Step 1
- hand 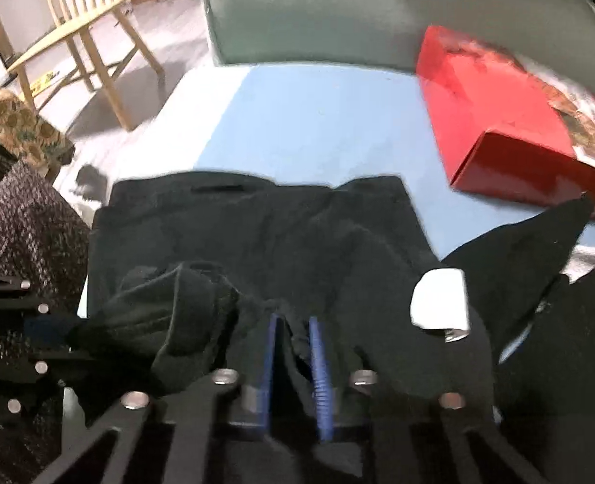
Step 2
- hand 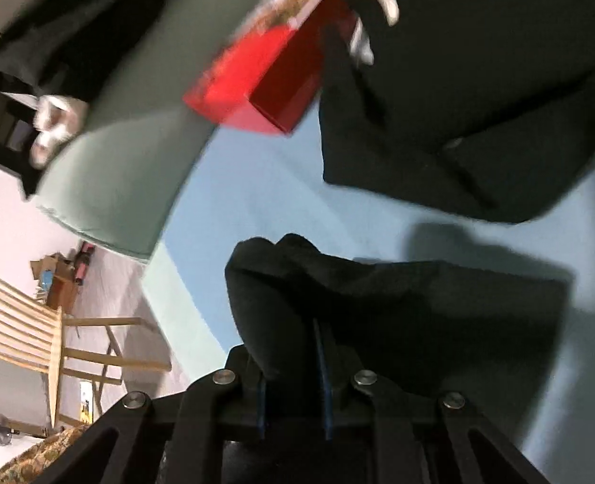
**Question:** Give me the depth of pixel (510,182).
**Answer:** 147mm.

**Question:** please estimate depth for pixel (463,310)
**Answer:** 145mm.

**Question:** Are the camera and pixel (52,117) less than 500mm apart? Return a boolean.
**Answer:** True

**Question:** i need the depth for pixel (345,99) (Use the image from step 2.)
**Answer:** 238mm.

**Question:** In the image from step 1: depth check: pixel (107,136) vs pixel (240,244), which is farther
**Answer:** Pixel (107,136).

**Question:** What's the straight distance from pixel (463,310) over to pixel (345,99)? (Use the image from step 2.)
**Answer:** 196mm.

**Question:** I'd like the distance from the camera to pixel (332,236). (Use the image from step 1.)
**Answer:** 187mm.

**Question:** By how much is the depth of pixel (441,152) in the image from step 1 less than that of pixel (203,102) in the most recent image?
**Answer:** 96mm.

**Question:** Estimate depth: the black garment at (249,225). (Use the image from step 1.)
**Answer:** 203mm.

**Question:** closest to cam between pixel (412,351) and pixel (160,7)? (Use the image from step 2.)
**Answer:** Pixel (412,351).

